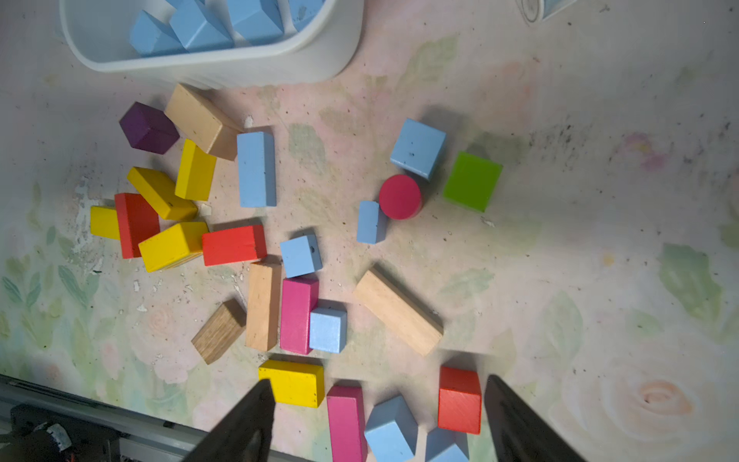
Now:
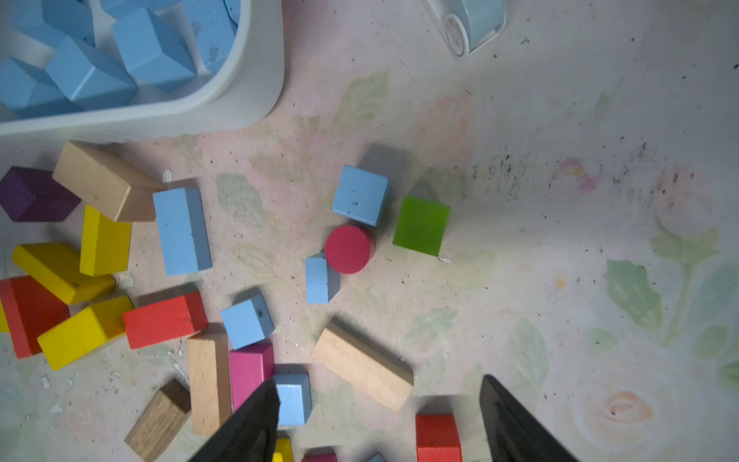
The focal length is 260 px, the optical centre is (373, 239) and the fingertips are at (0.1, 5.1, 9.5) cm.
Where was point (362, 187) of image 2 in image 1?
[420, 140]
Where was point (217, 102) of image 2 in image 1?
[305, 51]
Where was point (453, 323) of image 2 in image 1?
[489, 286]
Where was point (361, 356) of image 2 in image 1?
[397, 300]
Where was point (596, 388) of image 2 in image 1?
[631, 372]
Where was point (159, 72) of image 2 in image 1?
[255, 28]
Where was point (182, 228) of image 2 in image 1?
[257, 167]
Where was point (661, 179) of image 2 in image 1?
out of view
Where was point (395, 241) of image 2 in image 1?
[445, 193]
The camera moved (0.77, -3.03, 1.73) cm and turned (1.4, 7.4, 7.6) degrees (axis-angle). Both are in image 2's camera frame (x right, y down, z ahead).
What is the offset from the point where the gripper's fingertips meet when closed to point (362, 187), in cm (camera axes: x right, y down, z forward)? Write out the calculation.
Match in image 1: (420, 140)
Lens distortion: small, but non-square pixels can throw off triangulation
Estimated depth ≈ 16.3 cm
Right of the camera ≈ -0.7 cm
Down from the camera ≈ -3.0 cm
From the fingertips = (right, down, depth) − fingertips = (-0.7, -3.0, 16.3) − (0.1, 5.1, 9.5) = (-0.8, -8.1, 6.8) cm
Is that point where the fingertips would close? no
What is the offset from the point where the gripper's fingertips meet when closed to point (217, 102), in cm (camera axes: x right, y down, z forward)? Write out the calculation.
Match in image 1: (305, 51)
Lens distortion: small, but non-square pixels can throw off triangulation
Estimated depth ≈ 14.4 cm
Right of the camera ≈ -8.7 cm
Down from the camera ≈ -7.1 cm
From the fingertips = (right, down, depth) − fingertips = (-8.7, -7.1, 14.4) − (0.1, 5.1, 9.5) = (-8.8, -12.2, 4.9) cm
Is that point where the fingertips would close? no
